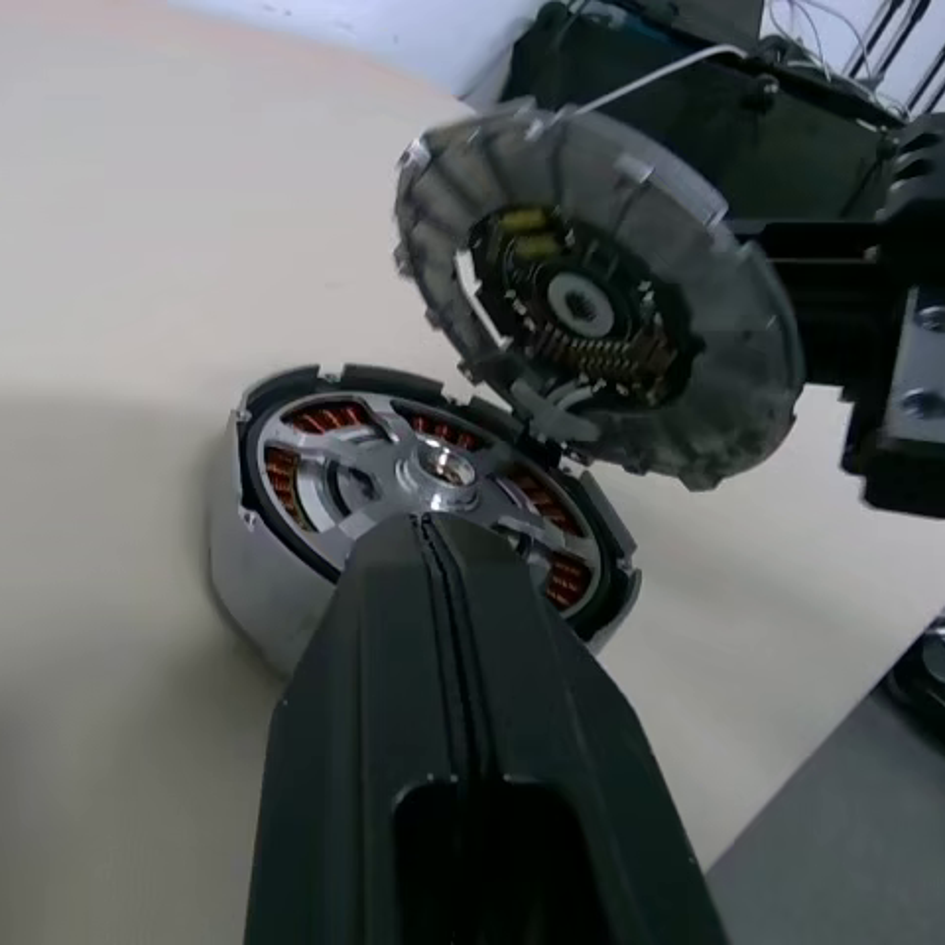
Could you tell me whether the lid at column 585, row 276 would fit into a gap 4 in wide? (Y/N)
Y.
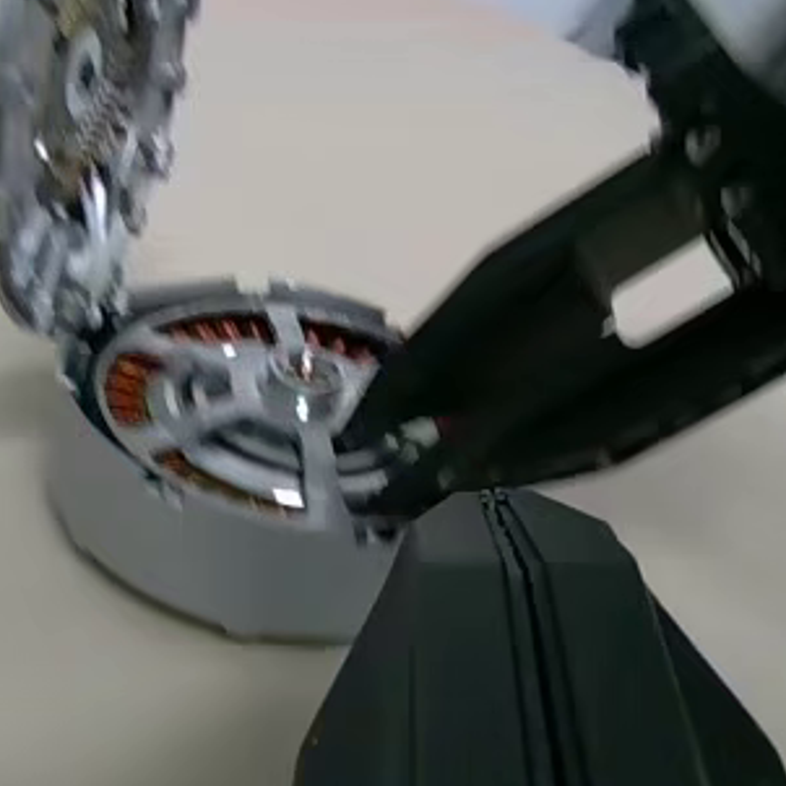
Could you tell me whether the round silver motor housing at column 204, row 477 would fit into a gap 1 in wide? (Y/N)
N.
